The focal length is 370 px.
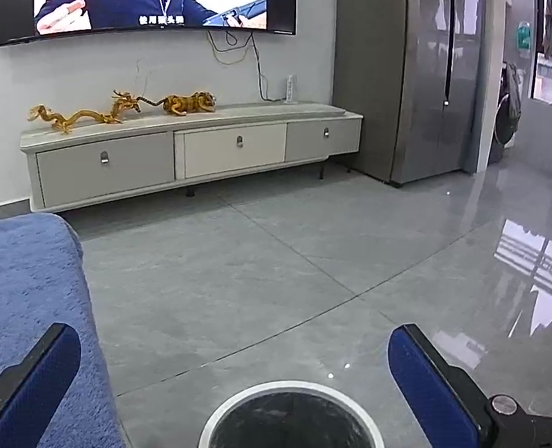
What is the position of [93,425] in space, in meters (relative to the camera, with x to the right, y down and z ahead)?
(-0.131, 0.152, 0.218)

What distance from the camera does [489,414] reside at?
0.067 meters

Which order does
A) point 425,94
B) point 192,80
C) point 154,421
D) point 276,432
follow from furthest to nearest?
1. point 425,94
2. point 192,80
3. point 154,421
4. point 276,432

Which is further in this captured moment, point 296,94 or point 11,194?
point 296,94

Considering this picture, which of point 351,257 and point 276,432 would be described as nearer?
point 276,432

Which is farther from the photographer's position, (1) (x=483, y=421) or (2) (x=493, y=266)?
(2) (x=493, y=266)

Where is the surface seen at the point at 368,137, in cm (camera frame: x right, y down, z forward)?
(57.6, -52.4, 216.8)

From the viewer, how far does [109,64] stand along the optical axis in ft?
4.646

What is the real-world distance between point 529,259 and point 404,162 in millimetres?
928

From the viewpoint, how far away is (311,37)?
80.22 inches

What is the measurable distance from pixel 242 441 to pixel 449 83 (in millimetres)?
2316

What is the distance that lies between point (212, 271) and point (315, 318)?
15.41 inches

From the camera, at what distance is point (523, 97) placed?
3.174m

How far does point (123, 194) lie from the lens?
1.449 metres

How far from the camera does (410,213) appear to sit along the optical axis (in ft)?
6.002

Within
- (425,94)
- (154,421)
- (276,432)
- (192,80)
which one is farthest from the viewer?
(425,94)

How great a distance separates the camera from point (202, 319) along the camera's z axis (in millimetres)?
1015

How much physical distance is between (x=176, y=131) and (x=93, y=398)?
1.383 meters

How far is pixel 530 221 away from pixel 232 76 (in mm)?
1988

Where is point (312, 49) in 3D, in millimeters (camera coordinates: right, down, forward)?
(247, -1073, 2078)

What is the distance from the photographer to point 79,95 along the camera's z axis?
1390mm

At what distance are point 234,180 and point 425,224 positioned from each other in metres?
1.041

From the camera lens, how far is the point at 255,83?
76.33 inches
